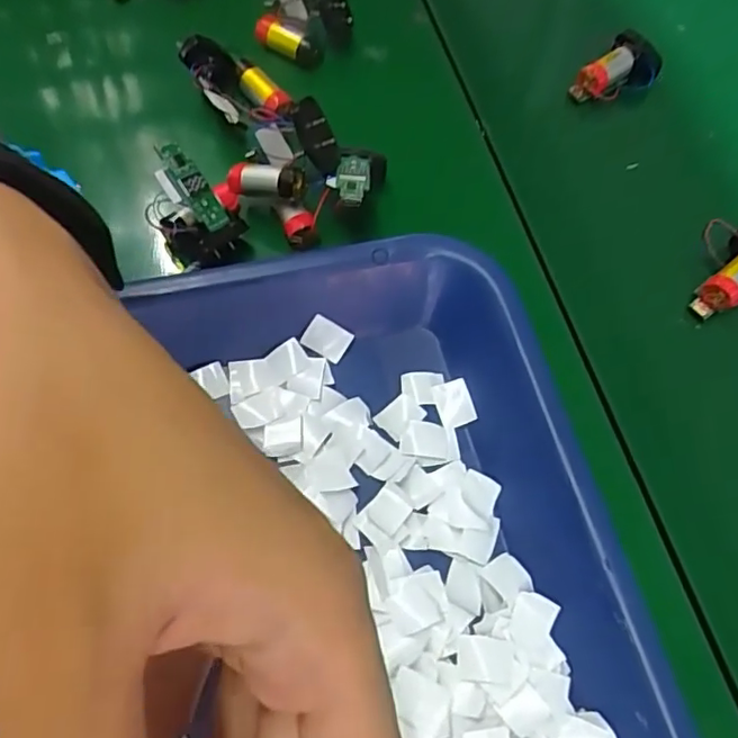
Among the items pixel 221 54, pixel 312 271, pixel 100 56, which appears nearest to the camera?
pixel 312 271

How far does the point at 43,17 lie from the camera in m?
0.40

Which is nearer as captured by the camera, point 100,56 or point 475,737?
point 475,737

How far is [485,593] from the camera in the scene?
24.3 cm

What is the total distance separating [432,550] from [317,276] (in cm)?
12.2

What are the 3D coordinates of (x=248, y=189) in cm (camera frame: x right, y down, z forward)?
(-5.7, -8.5, 30.0)

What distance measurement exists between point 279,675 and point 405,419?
0.17 meters

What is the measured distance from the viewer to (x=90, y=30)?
40.8 cm

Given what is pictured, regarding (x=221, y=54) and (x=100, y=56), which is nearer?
(x=221, y=54)

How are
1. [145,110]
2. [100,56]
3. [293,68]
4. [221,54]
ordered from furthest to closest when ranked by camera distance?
[145,110], [100,56], [293,68], [221,54]

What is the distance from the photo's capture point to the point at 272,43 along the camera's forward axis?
0.36 m

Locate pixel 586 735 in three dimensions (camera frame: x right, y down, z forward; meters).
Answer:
(0.075, 0.126, 0.217)

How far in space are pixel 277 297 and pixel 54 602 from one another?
18.5cm

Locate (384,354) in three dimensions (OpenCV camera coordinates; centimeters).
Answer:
(0.7, -0.6, 28.5)

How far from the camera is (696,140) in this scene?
1.183 ft

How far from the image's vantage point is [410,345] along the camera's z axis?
287mm

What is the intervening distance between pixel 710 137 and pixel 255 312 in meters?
0.28

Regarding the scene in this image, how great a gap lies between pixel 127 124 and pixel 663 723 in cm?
51.6

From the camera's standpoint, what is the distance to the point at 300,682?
10.8 cm

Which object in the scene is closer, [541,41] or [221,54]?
[221,54]

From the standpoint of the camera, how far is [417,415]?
0.887 feet

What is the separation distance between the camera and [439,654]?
228 millimetres

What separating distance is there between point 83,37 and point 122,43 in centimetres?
2.4
